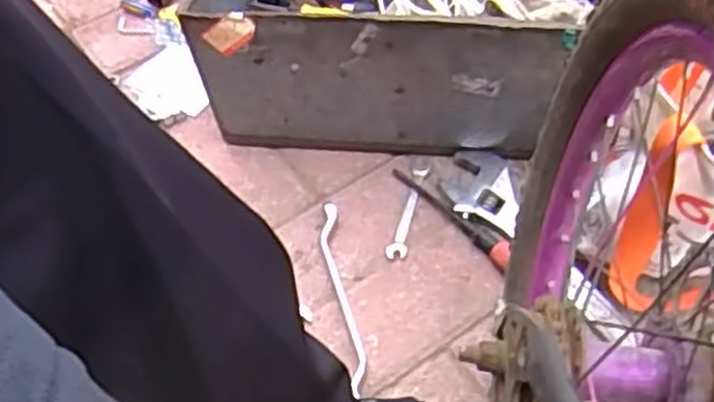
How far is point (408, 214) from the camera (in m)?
0.771
